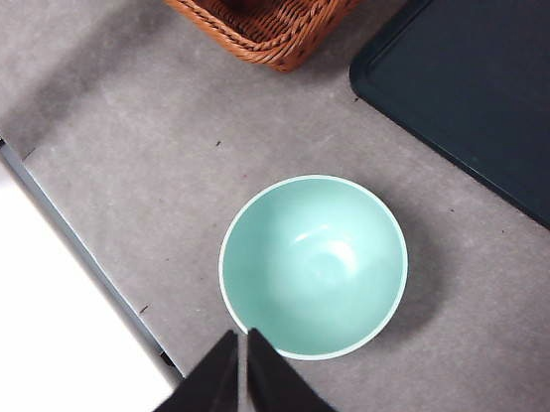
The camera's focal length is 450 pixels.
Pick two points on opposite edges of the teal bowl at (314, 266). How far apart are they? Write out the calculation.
Actual size ≈ 11.3 cm
Opposite edges: (235, 217), (394, 314)
Size in pixels = √((394 - 235)² + (314 - 217)²) = 186 px
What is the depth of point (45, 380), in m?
0.381
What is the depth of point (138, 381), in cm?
35.4
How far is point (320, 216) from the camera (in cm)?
32.2
